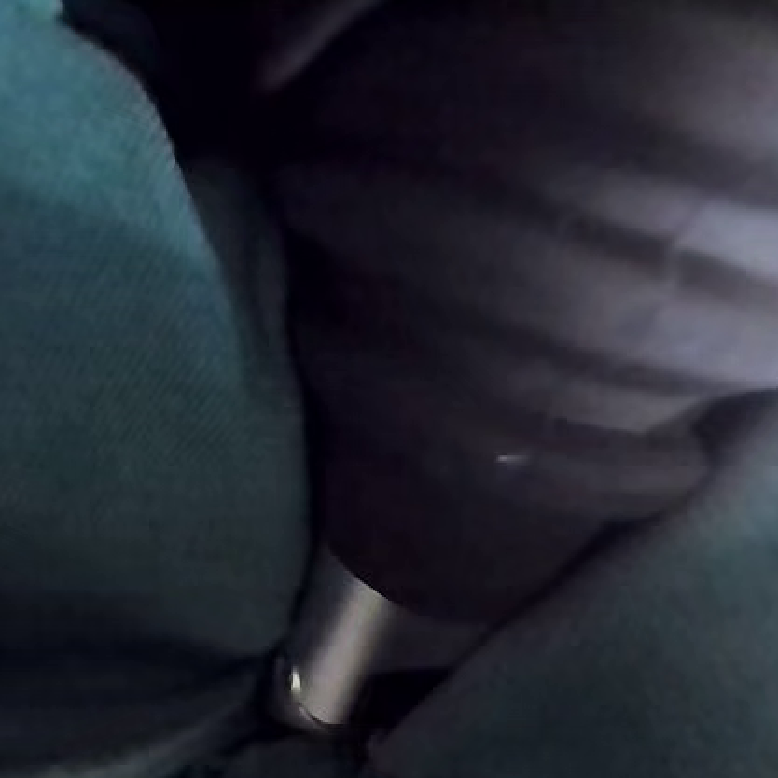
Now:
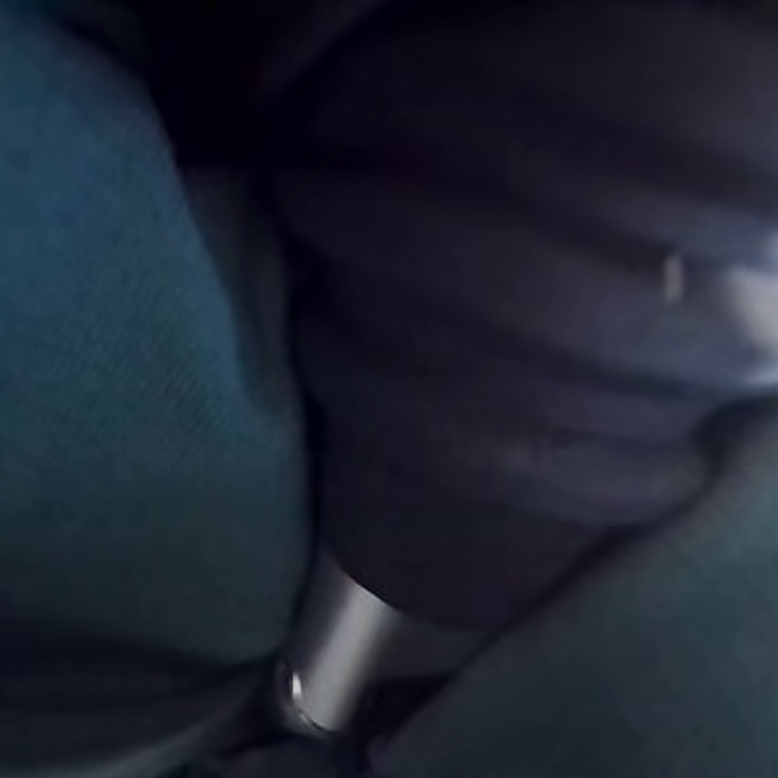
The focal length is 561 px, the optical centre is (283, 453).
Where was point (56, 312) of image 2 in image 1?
moved
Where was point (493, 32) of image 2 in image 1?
on the gripper
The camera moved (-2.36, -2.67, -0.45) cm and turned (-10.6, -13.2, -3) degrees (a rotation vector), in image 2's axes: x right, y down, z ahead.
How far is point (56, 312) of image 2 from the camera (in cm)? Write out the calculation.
In image 1: it moved, so can't triangulate
Estimated depth ≈ 6.0 cm
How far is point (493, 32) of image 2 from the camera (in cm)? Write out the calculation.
In image 1: it moves with the camera, so can't triangulate
Estimated depth ≈ 4.3 cm
